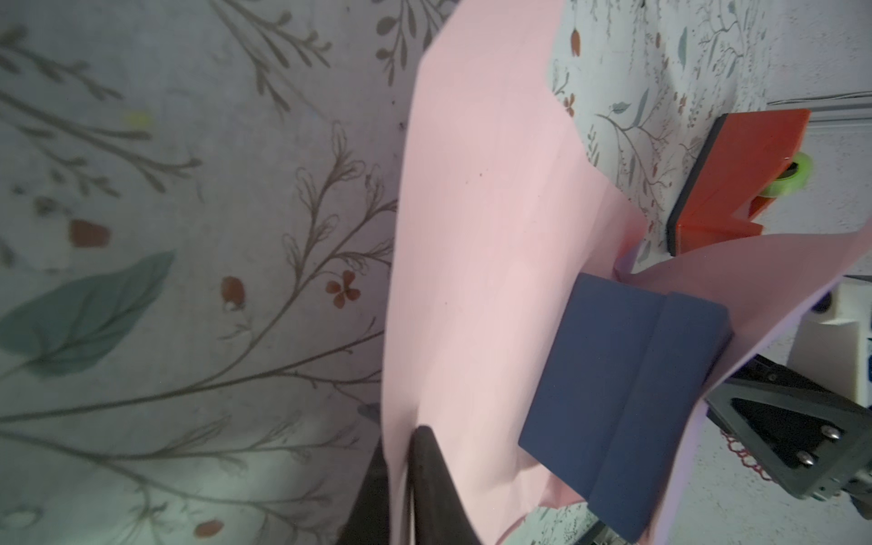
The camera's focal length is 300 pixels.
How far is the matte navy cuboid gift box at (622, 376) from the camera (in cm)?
17.5
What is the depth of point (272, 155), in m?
0.081
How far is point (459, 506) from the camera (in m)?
0.068
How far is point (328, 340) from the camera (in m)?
0.105
